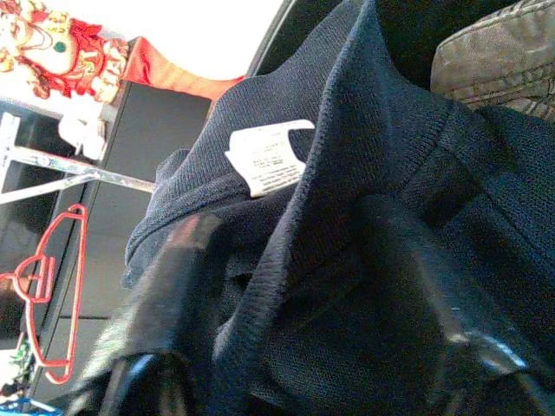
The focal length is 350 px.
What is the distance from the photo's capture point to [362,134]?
101mm

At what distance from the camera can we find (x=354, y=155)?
100mm

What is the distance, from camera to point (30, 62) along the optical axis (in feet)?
3.539

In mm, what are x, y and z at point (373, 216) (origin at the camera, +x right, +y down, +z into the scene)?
(25, 3, 91)

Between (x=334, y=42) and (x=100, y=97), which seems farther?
(x=100, y=97)

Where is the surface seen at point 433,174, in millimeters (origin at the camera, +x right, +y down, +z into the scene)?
(50, -10, 113)

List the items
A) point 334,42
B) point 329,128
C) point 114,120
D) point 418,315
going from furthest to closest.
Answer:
point 114,120, point 334,42, point 329,128, point 418,315

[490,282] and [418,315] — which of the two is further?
[490,282]

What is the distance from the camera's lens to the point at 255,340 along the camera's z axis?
0.071 m

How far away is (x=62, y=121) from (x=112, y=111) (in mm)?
163

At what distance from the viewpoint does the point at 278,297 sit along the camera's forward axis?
0.240ft

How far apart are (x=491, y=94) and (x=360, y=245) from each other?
14.3 centimetres

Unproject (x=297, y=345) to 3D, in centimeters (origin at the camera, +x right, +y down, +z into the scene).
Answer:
(0.6, 4.4, 11.0)

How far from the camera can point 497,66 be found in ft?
0.583

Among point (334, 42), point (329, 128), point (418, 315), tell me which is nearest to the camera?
point (418, 315)

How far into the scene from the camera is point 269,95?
16.4 cm

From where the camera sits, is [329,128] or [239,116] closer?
[329,128]

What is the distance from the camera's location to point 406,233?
0.077 m

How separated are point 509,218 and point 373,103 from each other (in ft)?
0.165

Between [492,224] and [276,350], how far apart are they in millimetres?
75

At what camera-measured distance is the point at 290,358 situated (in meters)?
0.110
